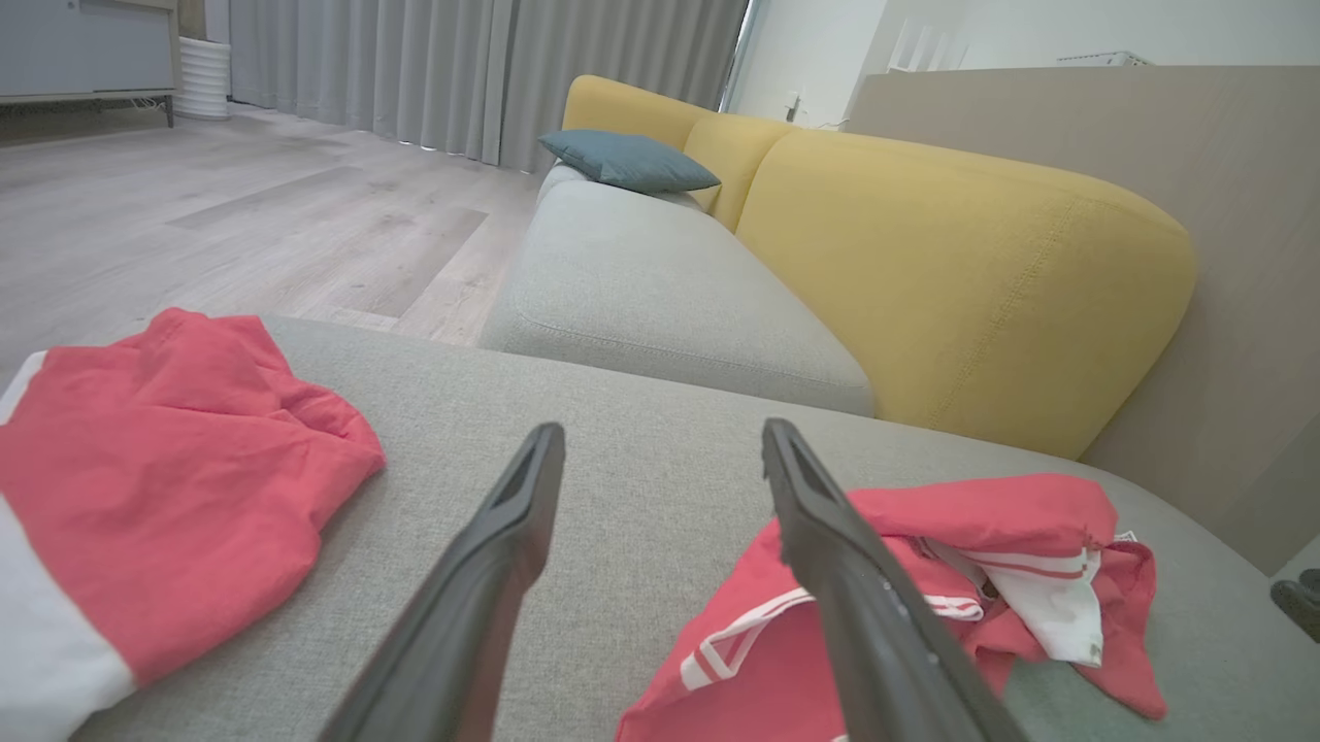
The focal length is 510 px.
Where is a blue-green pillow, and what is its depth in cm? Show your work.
Location: (625, 161)
Opposite edges: (550, 151), (712, 174)
Size in pixels = sqrt((712 - 550)**2 + (174 - 151)**2) = 164 px
Physical size ~ 56.6 cm
Distance = focal length * physical size / size in pixels = 510 * 56.6 / 164 = 176.0 cm
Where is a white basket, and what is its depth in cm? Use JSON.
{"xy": [199, 101], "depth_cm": 236.6}
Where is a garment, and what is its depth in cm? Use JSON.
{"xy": [1019, 529], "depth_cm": 24.8}
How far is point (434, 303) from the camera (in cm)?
132.9
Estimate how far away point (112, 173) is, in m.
1.516
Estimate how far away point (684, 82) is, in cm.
331.3
